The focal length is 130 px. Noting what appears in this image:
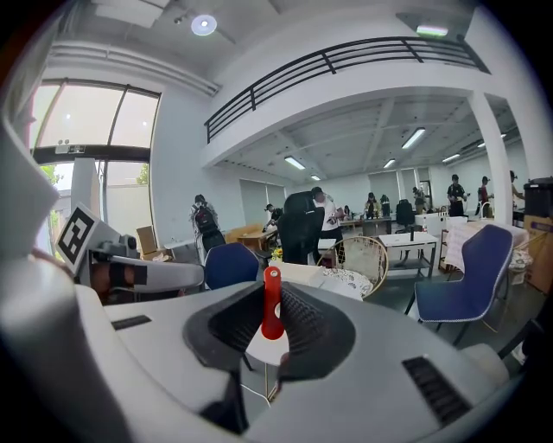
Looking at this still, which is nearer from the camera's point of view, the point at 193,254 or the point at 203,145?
the point at 193,254

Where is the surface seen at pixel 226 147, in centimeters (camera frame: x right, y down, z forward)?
(-94.0, -138.9, 223.9)

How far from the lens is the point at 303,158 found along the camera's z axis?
3771 mm

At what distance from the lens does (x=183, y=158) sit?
2.382 meters

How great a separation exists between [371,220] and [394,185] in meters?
2.276

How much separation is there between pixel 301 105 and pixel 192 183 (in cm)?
261.3

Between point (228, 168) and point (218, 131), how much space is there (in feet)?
3.519

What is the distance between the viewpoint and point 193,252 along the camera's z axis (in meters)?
2.220

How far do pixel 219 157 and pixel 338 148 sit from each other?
3.136 metres

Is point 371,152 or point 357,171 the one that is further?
point 357,171

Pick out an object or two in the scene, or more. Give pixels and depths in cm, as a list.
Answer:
- knife (272, 303): 10.0 cm

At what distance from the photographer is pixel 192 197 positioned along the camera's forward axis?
256.3cm

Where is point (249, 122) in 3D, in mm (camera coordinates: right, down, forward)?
(-447, -1651, 1890)

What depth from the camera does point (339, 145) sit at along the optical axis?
3.038 m

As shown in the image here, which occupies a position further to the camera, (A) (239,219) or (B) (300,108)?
(A) (239,219)

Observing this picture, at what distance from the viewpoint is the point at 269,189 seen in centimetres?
500.8

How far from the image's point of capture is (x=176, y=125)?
216.0 centimetres

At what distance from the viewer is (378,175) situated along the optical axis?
401.4 cm
